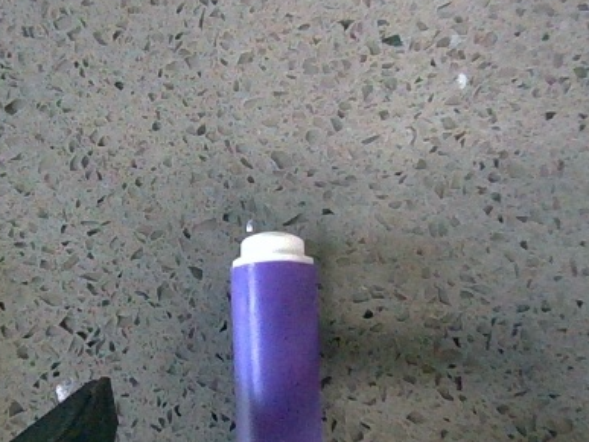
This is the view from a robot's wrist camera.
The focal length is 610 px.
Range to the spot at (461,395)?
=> About 113 millimeters from the camera.
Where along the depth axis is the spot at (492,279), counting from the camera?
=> 117 millimeters from the camera.
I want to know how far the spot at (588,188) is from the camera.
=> That's 120 millimeters.
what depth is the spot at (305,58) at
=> 128 millimeters from the camera.
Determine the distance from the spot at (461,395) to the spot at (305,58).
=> Straight line: 74 millimeters.
